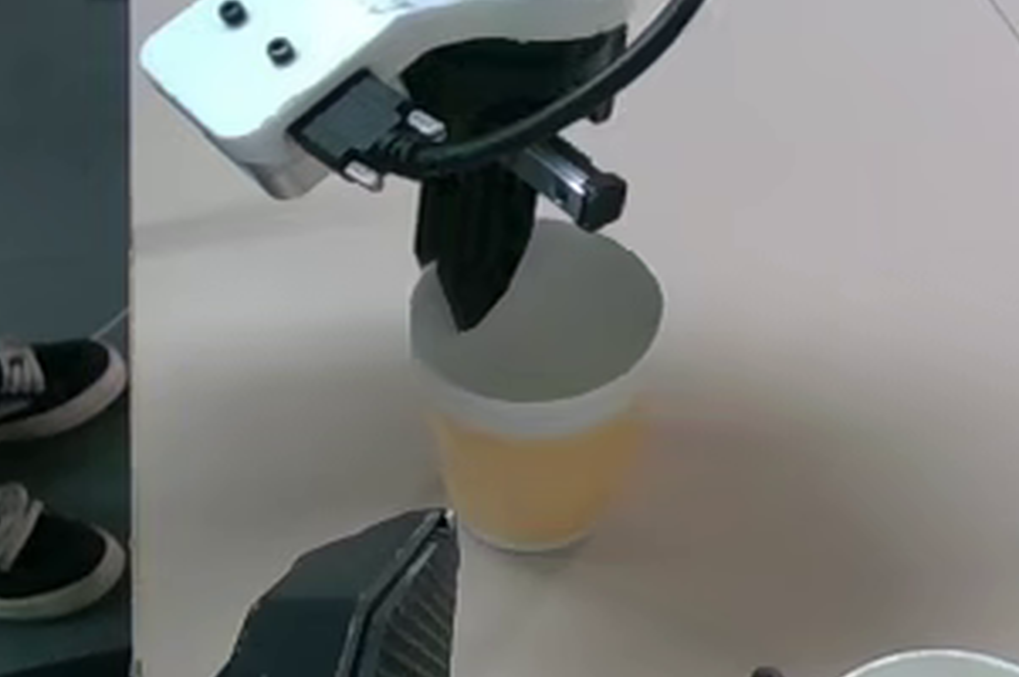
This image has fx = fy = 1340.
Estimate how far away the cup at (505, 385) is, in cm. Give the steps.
Physical span ~ 5.7 cm
Edges: (424, 385), (638, 385)
Apparent span = 638 - 424 = 214 px
Distance from the camera = focal length * physical span / apparent span = 1340 * 5.7 / 214 = 35.7 cm
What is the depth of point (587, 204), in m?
0.312
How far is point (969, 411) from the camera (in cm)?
45.4
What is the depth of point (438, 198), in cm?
34.3
